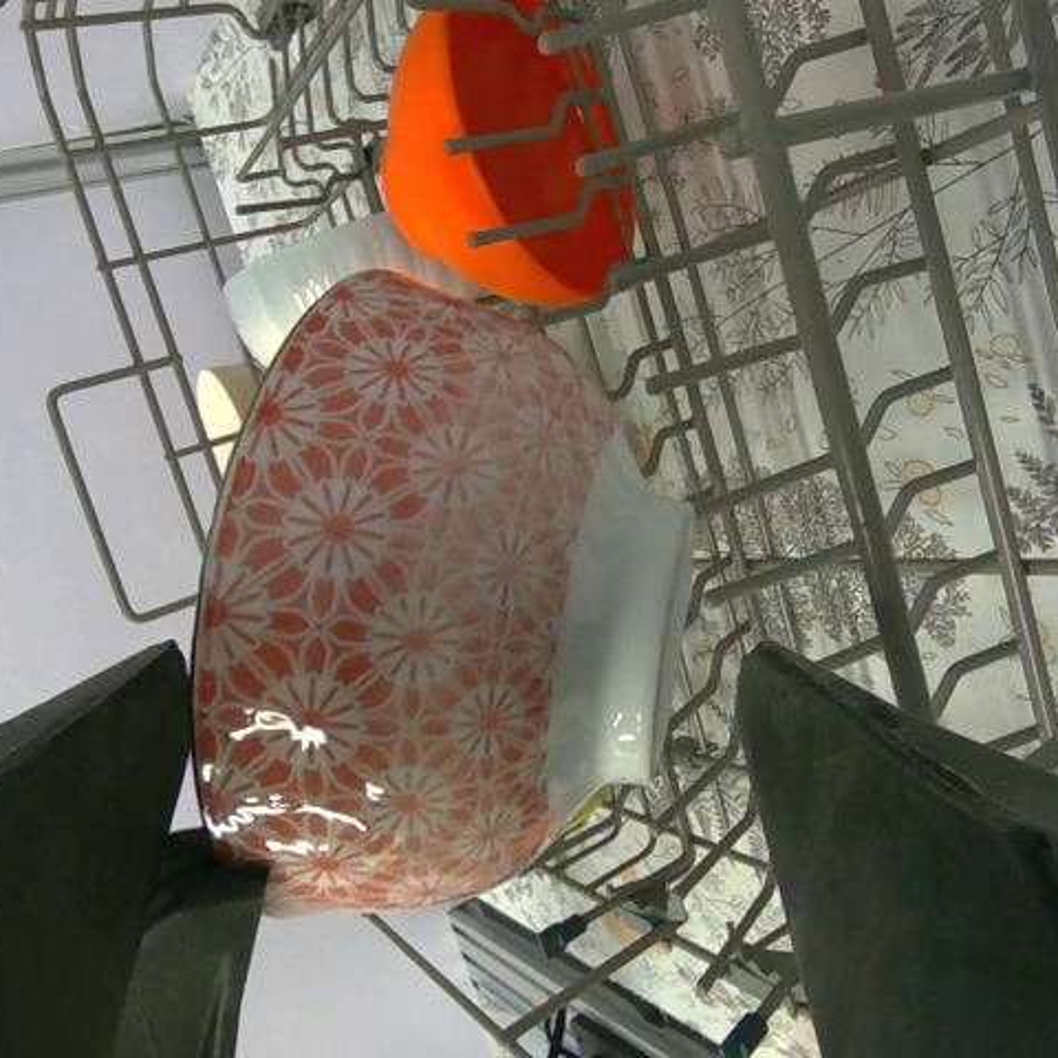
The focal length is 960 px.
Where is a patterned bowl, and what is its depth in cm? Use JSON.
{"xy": [450, 552], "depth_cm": 13.0}
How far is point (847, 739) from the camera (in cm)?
10.4
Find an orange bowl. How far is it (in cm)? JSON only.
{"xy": [483, 87], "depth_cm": 28.1}
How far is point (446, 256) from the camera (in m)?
0.306
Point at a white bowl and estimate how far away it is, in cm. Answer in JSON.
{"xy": [276, 287], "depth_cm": 36.6}
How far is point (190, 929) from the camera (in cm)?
13.4
